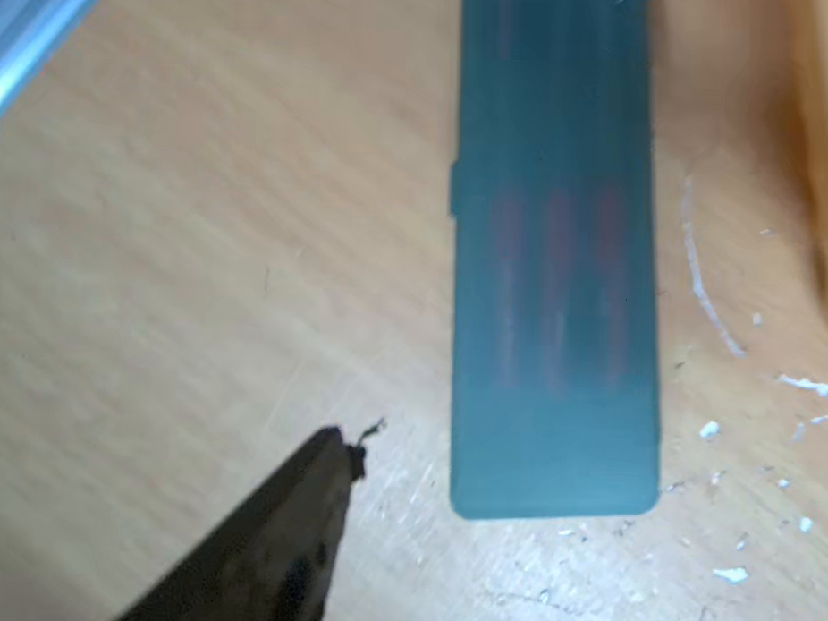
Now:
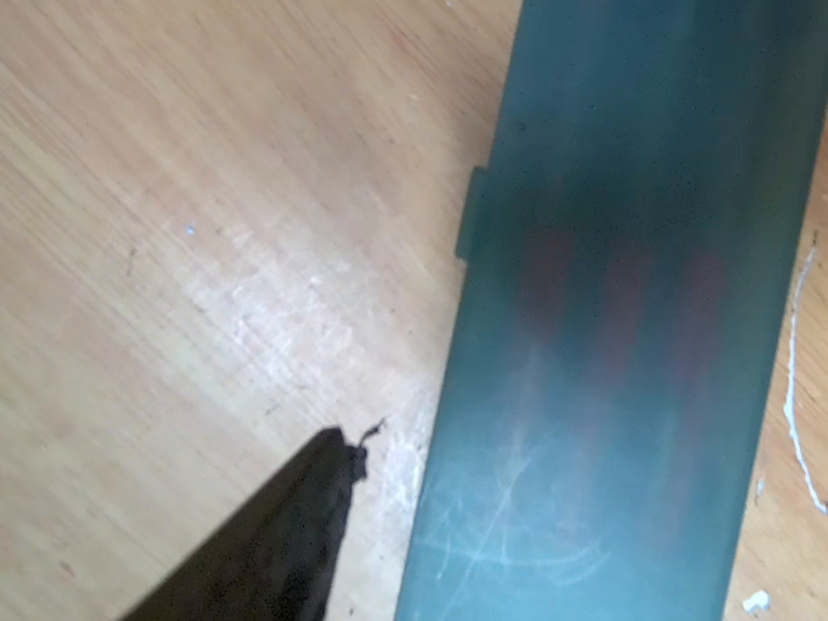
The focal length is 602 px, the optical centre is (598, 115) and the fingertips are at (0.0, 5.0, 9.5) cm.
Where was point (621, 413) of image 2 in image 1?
[563, 285]
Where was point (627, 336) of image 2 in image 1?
[563, 245]
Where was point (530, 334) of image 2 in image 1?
[502, 257]
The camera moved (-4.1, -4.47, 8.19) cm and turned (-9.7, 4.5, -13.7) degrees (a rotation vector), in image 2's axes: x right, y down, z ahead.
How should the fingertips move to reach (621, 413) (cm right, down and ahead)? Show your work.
Match in image 1: (563, 285)
Lens distortion: small
With the camera's turn undone = (563, 285) rotated by (9.7, -4.5, 13.7) degrees = (491, 163)
Disparity in y = 163 - 413 = -250 px
Pixels from centre = 163 - 115 = 48 px
Depth = (focal length * move down - pixels from centre * move ahead) / disparity = (602 * (-4.47) - 48 * 8.19) / (-250) = (-2690.94 - 393.12) / (-250) = -3084.06 / (-250) = 12.3 cm
Right of the camera ≈ 0.5 cm
Down from the camera ≈ 5.7 cm
Offset = (right, down, depth) - fingertips = (0.5, 5.7, 12.3) - (0.0, 5.0, 9.5) = (0.5, 0.7, 2.8) cm
Between the fingers? no
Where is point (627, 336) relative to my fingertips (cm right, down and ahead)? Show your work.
Match in image 1: (563, 245)
Lens distortion: small
With the camera's turn undone = (563, 245) rotated by (9.7, -4.5, 13.7) degrees = (499, 125)
Disparity in y = 125 - 336 = -211 px
Pixels from centre = 125 - 115 = 10 px
Depth = (focal length * move down - pixels from centre * move ahead) / disparity = (602 * (-4.47) - 10 * 8.19) / (-211) = (-2690.94 - 81.9) / (-211) = -2772.84 / (-211) = 13.1 cm
Right of the camera ≈ 0.6 cm
Down from the camera ≈ 4.5 cm
Offset = (right, down, depth) - fingertips = (0.6, 4.5, 13.1) - (0.0, 5.0, 9.5) = (0.6, -0.5, 3.6) cm
Between the fingers? no
